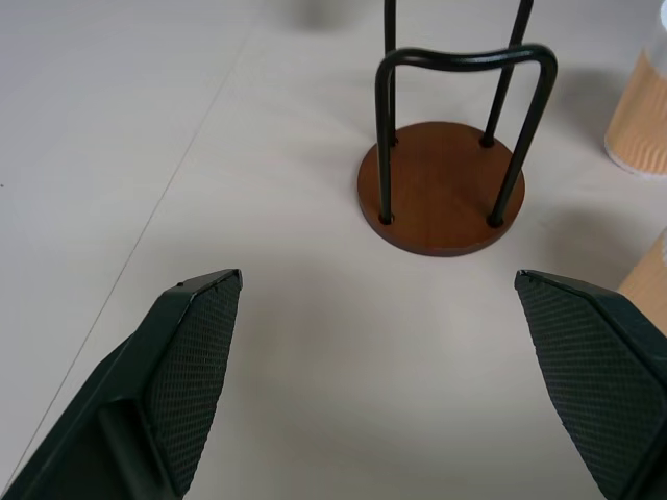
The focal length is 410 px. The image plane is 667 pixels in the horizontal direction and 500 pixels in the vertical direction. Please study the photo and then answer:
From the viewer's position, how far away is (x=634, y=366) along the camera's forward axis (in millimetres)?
63

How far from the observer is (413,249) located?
244mm

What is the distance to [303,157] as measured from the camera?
0.970 ft

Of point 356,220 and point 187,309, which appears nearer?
point 187,309

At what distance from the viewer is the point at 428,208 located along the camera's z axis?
25.1 centimetres

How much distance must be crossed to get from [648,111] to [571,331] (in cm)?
21.4

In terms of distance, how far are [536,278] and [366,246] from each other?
16.3 centimetres

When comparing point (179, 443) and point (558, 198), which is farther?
point (558, 198)

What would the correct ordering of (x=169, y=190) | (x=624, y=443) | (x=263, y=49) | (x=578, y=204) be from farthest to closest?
(x=263, y=49), (x=169, y=190), (x=578, y=204), (x=624, y=443)

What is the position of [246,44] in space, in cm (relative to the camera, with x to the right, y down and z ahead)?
(-8.0, -19.1, 37.5)

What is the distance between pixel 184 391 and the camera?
7.0 centimetres

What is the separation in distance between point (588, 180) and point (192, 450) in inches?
10.85

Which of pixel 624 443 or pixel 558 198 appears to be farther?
pixel 558 198

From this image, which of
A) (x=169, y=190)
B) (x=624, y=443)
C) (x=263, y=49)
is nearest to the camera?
(x=624, y=443)

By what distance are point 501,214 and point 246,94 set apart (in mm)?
228

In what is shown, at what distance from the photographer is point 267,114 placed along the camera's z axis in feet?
1.064

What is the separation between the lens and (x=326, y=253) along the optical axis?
0.254 meters

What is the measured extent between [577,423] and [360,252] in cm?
18.0

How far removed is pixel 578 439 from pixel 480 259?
0.558 feet

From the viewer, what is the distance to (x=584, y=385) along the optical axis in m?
0.076

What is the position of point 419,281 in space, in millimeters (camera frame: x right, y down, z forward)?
(50, 17, 239)

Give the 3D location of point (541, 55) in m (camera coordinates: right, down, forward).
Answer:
(0.073, -0.069, 0.143)

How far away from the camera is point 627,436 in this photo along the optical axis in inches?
2.53
